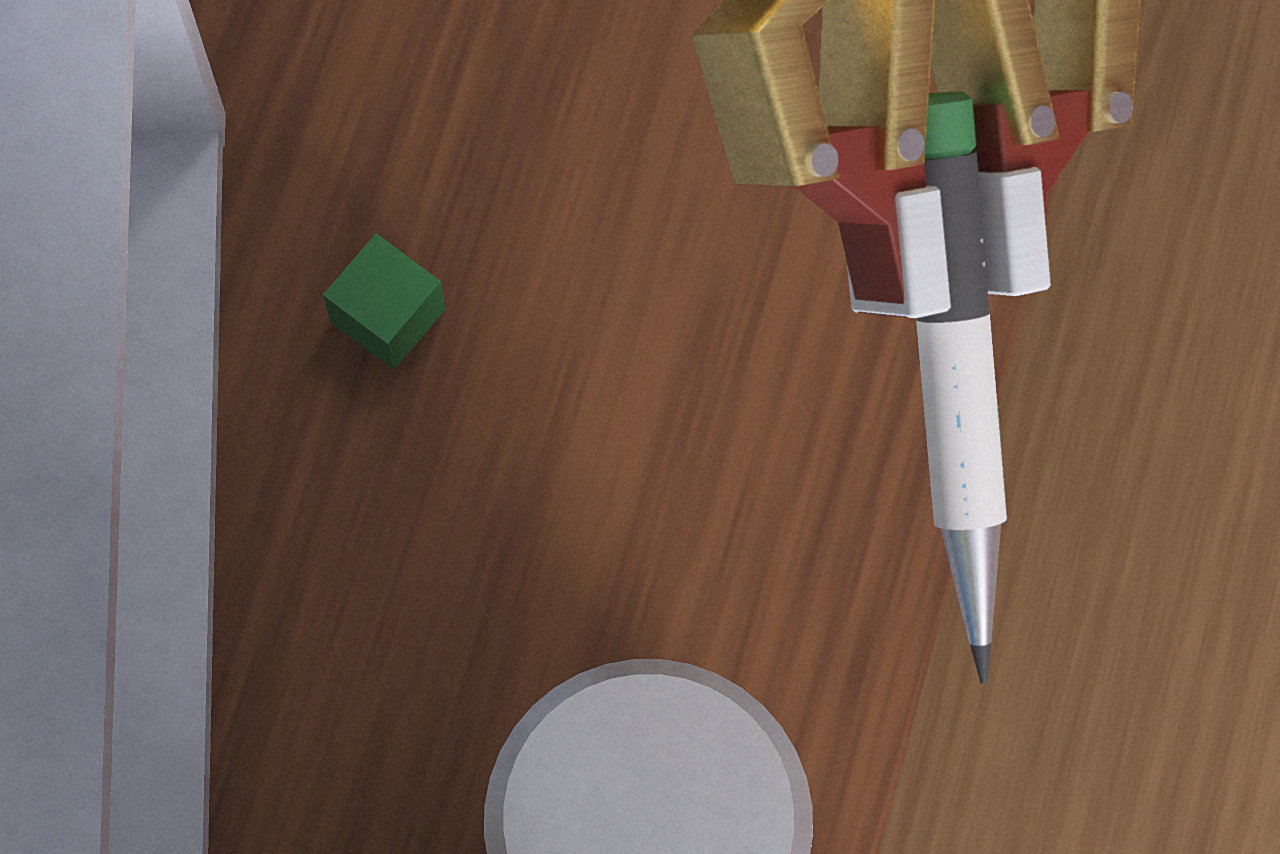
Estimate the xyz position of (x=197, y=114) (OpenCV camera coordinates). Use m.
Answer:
(-0.112, -0.079, 0.700)

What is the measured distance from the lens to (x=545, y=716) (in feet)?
1.816

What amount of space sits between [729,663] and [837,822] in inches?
1.86

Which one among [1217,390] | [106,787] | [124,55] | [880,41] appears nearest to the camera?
[880,41]

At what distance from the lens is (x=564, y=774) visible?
0.550 metres

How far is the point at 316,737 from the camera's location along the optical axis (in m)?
0.675

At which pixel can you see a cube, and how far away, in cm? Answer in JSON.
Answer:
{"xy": [384, 301], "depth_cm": 68.6}

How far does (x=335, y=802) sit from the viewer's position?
670mm

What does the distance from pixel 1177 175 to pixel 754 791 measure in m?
1.081

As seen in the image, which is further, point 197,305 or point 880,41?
point 197,305

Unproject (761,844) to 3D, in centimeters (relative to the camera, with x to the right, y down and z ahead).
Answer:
(2.4, 8.3, 54.7)

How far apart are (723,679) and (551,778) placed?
41mm

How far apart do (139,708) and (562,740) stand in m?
0.156

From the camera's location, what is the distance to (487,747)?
2.214 ft

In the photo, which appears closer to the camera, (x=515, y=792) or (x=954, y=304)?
(x=954, y=304)

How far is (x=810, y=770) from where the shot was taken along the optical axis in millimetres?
674

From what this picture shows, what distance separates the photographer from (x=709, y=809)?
549 mm

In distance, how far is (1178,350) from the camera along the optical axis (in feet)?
5.051
